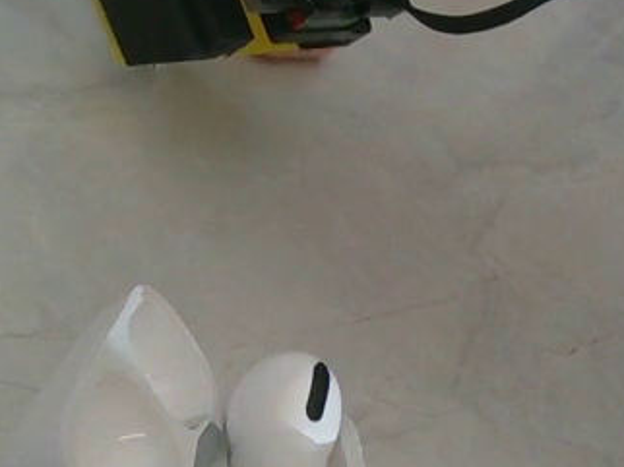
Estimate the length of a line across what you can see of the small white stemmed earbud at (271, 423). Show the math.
Physical size ≈ 1.5 cm
Edge pixels: (225, 423), (340, 423)
Apparent size = 340 - 225 = 115 px
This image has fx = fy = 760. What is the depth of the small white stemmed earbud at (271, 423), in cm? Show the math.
Depth = focal length × physical size / apparent size = 760 × 1.5 / 115 = 9.9 cm
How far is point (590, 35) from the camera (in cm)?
64.3
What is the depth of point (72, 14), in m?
0.344
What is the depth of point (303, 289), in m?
0.319
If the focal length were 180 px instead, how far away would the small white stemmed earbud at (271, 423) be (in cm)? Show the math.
Depth = focal length × physical size / apparent size = 180 × 1.5 / 115 = 2.3 cm
